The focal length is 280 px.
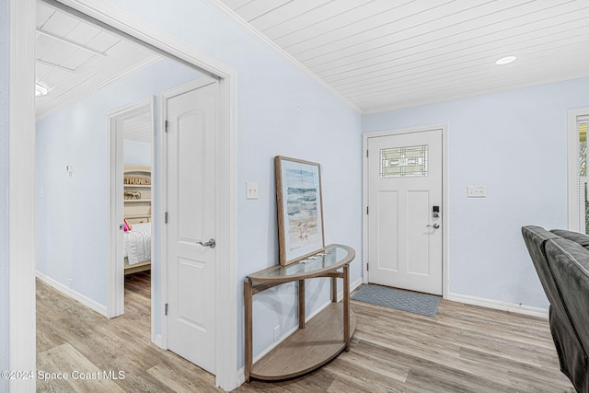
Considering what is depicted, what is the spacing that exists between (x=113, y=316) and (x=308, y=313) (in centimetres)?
192

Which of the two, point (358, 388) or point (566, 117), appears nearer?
point (358, 388)

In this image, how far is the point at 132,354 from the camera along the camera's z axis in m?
2.16

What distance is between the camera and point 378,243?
377 centimetres

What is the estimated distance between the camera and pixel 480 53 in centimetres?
231

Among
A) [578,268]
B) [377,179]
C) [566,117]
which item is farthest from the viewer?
[377,179]

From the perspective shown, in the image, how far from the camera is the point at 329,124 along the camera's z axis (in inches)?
121

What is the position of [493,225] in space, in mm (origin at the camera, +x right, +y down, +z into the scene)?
(2165, 310, 3059)

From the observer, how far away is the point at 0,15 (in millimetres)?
917

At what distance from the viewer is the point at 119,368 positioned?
2.00 meters

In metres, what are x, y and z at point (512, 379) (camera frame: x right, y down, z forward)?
(1.45, 1.22, 1.88)

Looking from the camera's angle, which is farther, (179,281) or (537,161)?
(537,161)

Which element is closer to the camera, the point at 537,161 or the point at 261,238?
the point at 261,238

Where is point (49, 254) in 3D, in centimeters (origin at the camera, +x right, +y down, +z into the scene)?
(-325, 77, 373)

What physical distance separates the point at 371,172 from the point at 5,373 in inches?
142

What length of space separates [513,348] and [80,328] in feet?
12.2

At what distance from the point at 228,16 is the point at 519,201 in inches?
127

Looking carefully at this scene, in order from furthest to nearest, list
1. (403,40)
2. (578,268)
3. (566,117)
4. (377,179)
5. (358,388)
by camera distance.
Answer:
1. (377,179)
2. (566,117)
3. (403,40)
4. (358,388)
5. (578,268)

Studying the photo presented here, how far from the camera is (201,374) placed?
6.40 ft

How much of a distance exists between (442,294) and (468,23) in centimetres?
281

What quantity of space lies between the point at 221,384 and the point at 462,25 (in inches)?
113

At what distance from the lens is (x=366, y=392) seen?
1.76 meters

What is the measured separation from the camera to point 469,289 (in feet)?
10.5
